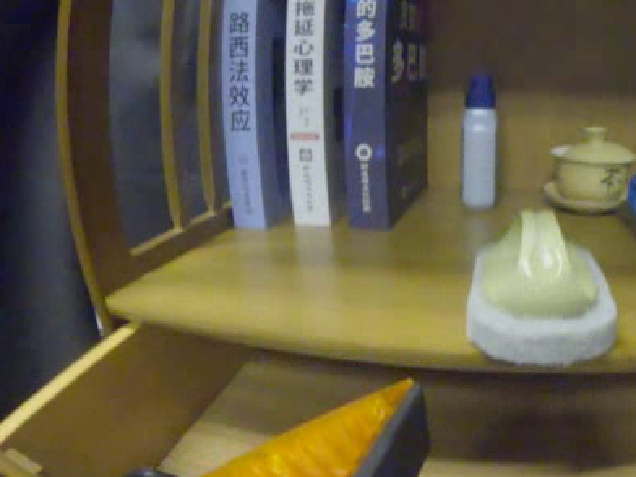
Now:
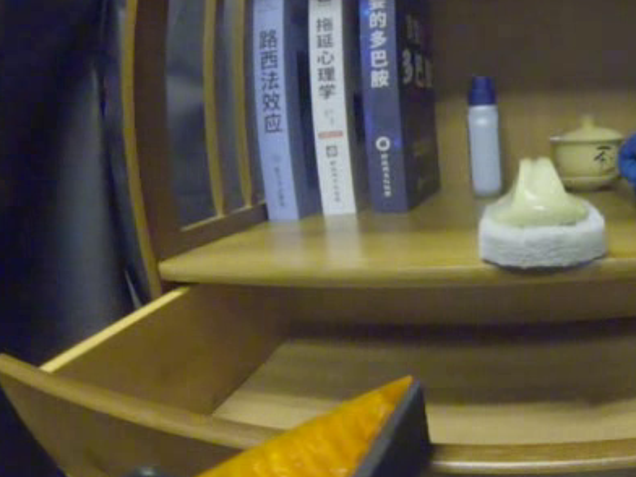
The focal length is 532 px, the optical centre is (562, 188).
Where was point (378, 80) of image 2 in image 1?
[363, 78]
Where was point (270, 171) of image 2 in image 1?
[235, 173]
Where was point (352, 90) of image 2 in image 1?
[333, 86]
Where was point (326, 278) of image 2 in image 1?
[294, 342]
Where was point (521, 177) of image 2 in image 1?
[522, 239]
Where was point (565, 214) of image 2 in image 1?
[570, 301]
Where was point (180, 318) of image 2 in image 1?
[129, 363]
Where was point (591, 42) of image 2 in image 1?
[609, 40]
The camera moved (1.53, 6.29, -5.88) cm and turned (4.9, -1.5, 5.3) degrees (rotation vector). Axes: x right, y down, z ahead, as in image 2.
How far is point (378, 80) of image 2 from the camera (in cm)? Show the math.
Match in image 1: (363, 78)
Lens distortion: too large to triangulate
Depth by eye ≈ 45.3 cm
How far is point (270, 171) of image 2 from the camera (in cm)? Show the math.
Match in image 1: (235, 173)
Lens distortion: too large to triangulate
Depth by eye ≈ 44.2 cm
